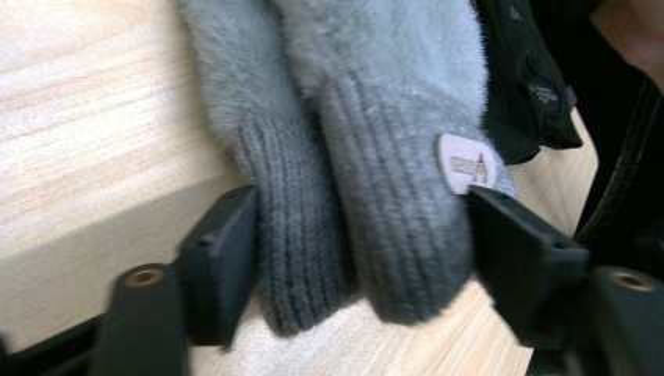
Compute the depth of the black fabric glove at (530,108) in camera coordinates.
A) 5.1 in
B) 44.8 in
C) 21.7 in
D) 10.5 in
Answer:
D)
